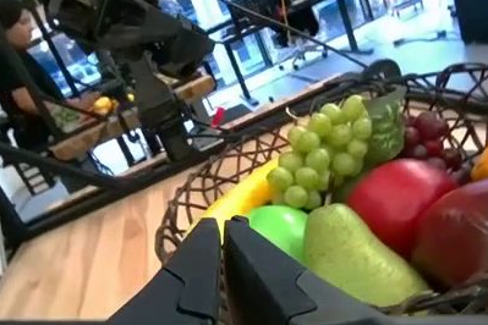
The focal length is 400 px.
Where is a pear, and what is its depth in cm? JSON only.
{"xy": [347, 258], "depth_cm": 23.1}
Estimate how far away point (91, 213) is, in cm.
80.3
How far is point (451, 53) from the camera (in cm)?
358.9
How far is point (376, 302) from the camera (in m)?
0.214
